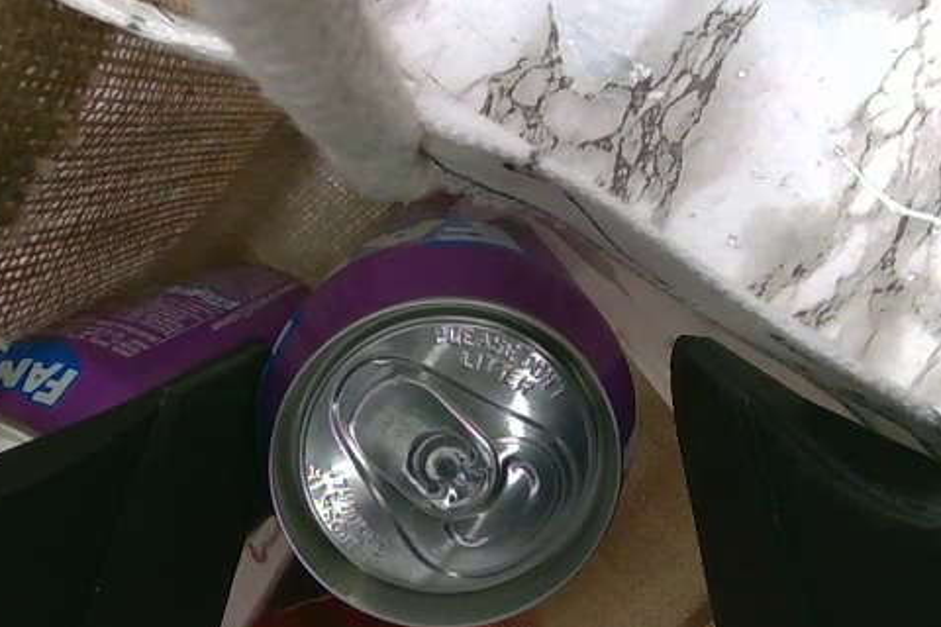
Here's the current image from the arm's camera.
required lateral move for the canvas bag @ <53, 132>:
left
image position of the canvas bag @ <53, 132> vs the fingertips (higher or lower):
higher
